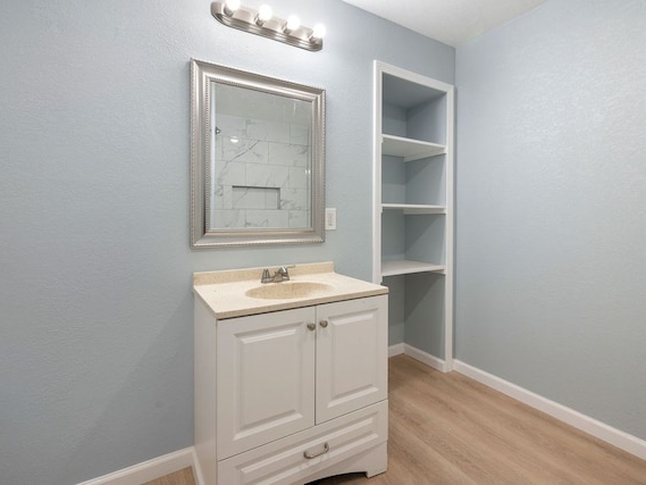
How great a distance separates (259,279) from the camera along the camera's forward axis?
1597mm

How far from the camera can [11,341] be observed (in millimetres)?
1122

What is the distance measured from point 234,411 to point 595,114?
217 cm

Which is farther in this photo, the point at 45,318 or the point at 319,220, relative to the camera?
the point at 319,220

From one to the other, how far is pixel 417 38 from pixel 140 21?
1.72 m

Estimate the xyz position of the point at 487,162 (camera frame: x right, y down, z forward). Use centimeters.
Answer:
(111, -54, 217)

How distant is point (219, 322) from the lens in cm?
104

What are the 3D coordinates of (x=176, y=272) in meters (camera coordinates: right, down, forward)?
(-0.67, 0.13, 1.41)

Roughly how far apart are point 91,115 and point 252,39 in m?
0.83

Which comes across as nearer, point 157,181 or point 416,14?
point 157,181

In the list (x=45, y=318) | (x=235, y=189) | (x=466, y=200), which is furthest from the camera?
(x=466, y=200)

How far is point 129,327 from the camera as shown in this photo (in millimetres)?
1315

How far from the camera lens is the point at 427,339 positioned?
2511 millimetres

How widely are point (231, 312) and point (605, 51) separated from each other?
215 centimetres

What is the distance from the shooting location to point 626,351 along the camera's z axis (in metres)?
1.58

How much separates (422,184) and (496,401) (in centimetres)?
156

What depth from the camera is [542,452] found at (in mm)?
1562

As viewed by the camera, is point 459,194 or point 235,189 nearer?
point 235,189

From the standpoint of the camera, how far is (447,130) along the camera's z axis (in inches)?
90.4

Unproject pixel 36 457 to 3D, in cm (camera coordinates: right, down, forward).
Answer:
(-110, 82, 117)

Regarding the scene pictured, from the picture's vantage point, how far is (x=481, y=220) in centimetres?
223

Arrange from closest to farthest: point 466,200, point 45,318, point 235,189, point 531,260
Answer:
1. point 45,318
2. point 235,189
3. point 531,260
4. point 466,200

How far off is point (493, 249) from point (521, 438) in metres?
1.09
